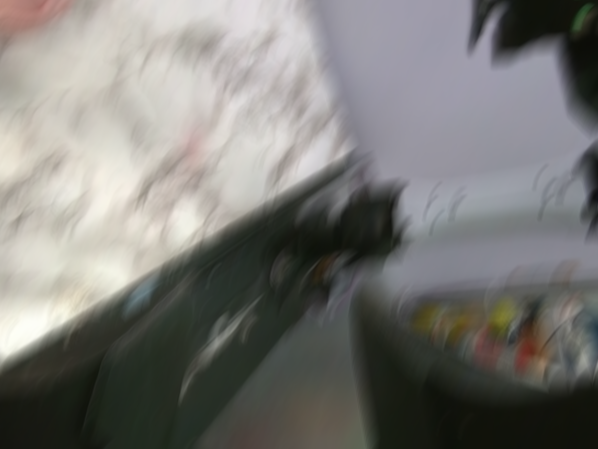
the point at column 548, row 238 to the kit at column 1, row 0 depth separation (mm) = 552
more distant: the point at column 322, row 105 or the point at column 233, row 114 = point at column 322, row 105
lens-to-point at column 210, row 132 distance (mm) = 475
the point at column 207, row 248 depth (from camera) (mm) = 443
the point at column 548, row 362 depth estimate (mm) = 779
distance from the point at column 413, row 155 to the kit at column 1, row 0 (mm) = 700
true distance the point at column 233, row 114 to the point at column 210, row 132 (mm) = 57
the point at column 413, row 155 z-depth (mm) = 806
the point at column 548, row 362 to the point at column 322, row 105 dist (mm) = 618
